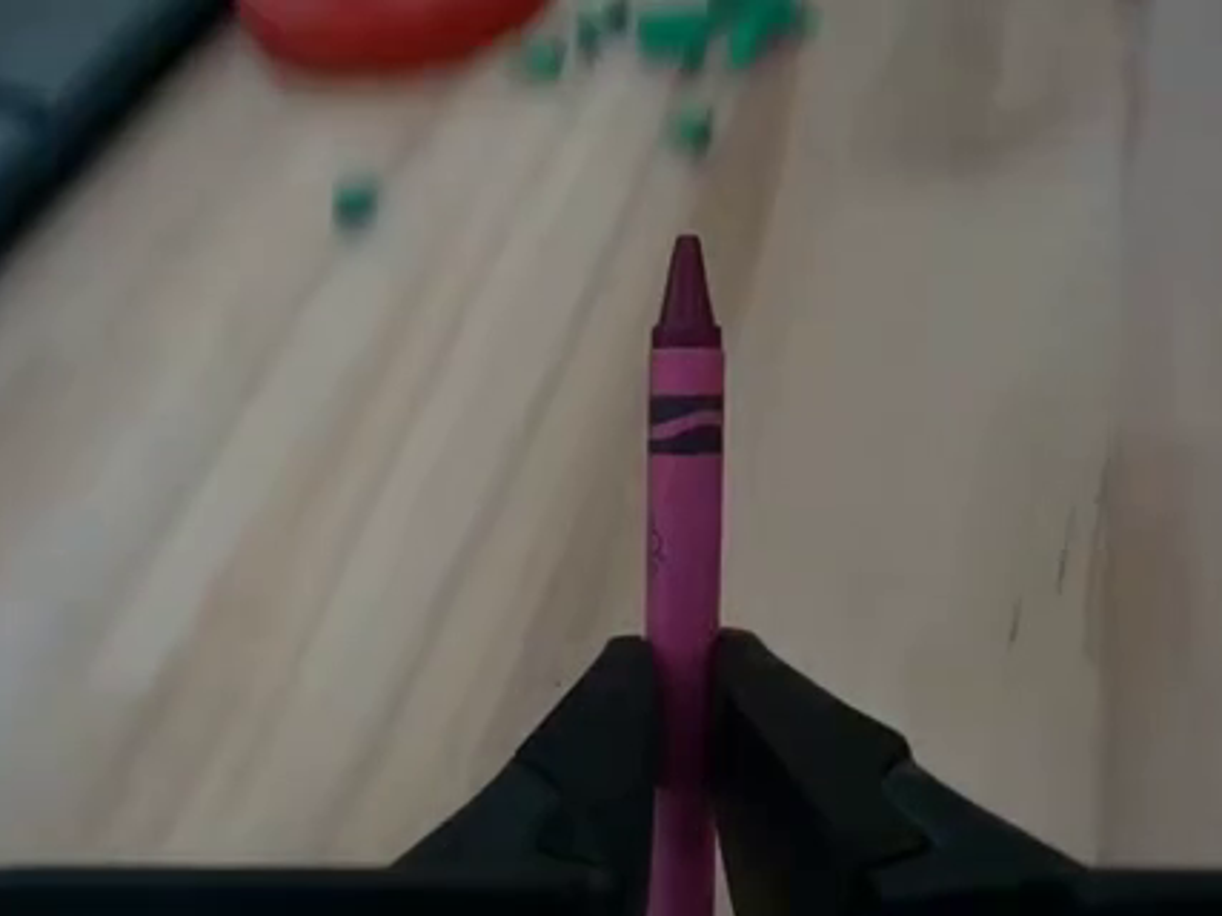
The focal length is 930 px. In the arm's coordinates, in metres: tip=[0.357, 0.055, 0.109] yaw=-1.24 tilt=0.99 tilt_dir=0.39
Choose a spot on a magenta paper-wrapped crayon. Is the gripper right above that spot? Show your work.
Magenta paper-wrapped crayon: at (685, 339)
Going straight down, the gripper lands at: (698, 685)
Offset right in the image ≈ 0.000 m
Offset up in the image ≈ 0.025 m
Image right, in the arm's axes = (cos(yaw), sin(yaw)) = (cos(-1.24), sin(-1.24)) = (0.325, -0.946)
Image up, in the arm's axes = (-sin(yaw), cos(yaw)) = (0.946, 0.325)
Move = offset right × image right + offset up × image up = 0.000 × (0.325, -0.946) + 0.025 × (0.946, 0.325) = (0.024, 0.008) m
Goal = tip + move = (0.357, 0.055) + (0.024, 0.008) = (0.381, 0.063) m
Length of the move = √(0.024² + 0.008²) = 0.025 m
Lined up (within 0.02 m)? 0.025 ≥ 0.02, so no
